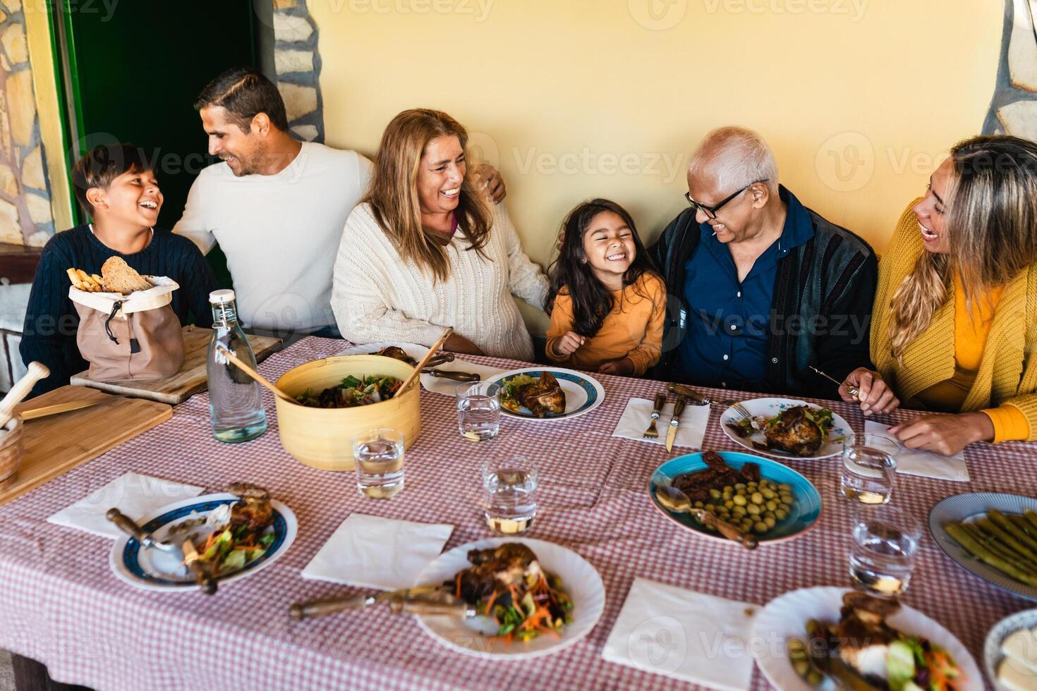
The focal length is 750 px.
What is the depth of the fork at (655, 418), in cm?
179.0
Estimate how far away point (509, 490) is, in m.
1.394
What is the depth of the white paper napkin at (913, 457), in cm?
159.4
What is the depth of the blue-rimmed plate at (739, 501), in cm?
145.1
